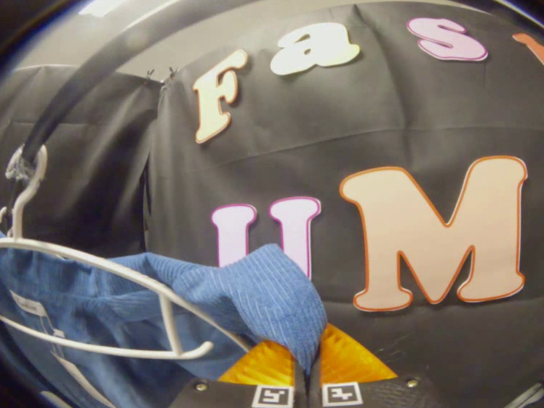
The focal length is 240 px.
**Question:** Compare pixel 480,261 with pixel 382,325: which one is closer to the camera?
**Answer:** pixel 480,261

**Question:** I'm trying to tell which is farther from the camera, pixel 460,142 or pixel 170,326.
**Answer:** pixel 460,142

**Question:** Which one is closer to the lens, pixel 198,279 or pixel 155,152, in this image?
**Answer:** pixel 198,279

